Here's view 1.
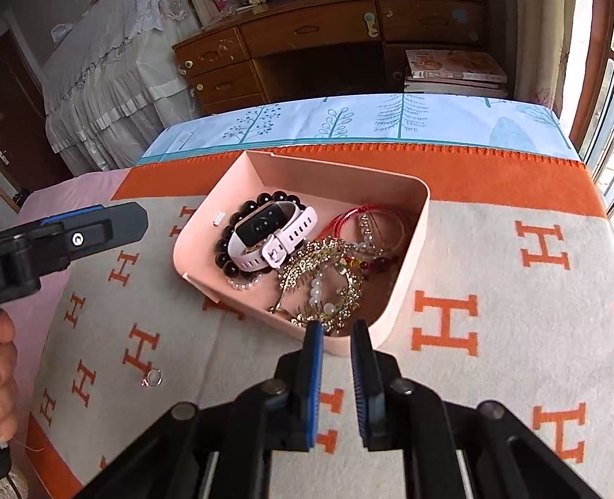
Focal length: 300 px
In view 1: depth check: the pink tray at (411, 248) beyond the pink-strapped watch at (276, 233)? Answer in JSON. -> {"estimate": false}
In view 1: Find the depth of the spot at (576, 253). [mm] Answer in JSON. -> {"estimate_mm": 164}
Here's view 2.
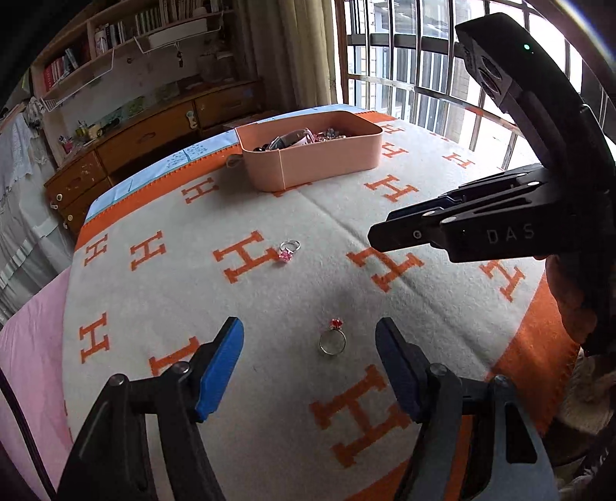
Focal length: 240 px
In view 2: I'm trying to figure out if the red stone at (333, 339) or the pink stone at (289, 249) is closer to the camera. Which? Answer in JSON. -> {"estimate": "red stone"}
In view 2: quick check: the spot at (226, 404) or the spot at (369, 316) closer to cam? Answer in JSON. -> {"estimate": "spot at (226, 404)"}
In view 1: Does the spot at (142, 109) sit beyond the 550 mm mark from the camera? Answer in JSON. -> {"estimate": true}
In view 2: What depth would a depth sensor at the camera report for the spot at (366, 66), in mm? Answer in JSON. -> {"estimate_mm": 648}
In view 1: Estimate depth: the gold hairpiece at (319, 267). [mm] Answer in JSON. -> {"estimate_mm": 219}
